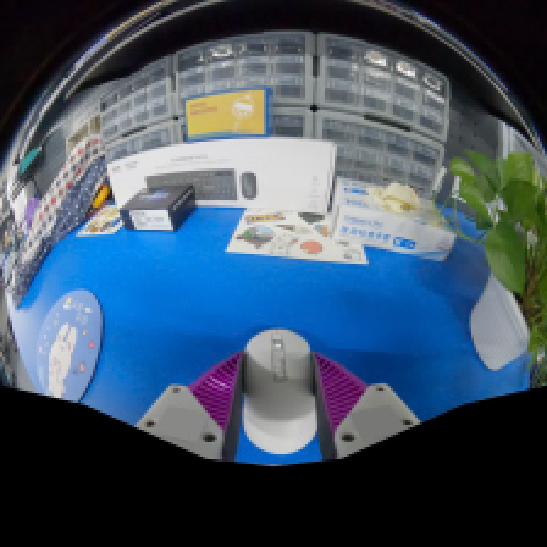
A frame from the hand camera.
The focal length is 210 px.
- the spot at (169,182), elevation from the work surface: 2.4 inches
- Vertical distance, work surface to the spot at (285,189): 1.9 inches
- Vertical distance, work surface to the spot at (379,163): 4.1 inches
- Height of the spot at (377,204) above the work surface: 2.7 inches
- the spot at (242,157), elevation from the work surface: 4.1 inches
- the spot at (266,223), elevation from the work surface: 0.0 inches
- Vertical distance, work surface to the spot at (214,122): 6.8 inches
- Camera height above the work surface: 7.8 inches
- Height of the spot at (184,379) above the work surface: 0.0 inches
